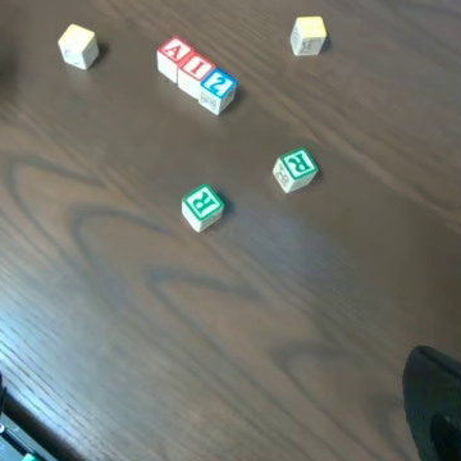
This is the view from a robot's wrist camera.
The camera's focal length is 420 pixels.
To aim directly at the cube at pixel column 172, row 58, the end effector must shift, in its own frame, up.
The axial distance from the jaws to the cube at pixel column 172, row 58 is 408 millimetres.
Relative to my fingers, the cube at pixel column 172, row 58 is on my left.
